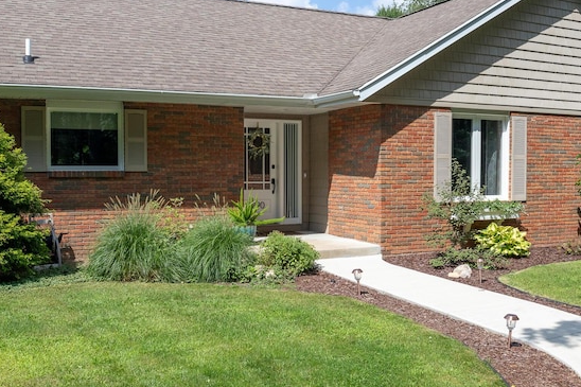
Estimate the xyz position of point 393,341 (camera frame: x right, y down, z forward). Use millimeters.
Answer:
(980, 1407, 5797)

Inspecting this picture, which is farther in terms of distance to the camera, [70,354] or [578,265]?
[578,265]

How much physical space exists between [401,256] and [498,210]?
2.06 meters

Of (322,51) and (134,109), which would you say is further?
(322,51)

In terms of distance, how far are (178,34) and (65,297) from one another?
6876 millimetres

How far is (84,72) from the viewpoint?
10072mm

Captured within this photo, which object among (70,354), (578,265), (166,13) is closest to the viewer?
(70,354)

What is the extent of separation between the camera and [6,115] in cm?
1002

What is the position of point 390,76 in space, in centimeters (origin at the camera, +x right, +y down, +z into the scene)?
(165, -192, 1017)

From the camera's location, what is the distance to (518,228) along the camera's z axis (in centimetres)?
1209

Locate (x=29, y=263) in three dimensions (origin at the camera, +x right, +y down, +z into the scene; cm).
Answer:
(-353, 95, 836)

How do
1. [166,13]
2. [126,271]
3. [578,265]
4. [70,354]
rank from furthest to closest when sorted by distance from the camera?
[166,13] → [578,265] → [126,271] → [70,354]

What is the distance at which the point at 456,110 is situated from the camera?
11394mm

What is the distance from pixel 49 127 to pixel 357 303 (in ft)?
19.6

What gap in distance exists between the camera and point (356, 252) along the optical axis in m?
10.7

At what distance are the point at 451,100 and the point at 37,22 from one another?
7741 mm

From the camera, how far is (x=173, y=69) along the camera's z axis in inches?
435

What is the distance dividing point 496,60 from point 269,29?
205 inches

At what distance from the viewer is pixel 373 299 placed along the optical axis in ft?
25.7

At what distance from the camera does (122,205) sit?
34.5 ft

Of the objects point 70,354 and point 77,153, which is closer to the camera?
point 70,354

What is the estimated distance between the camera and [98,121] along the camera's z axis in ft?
34.4

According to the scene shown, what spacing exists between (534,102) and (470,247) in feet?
10.6
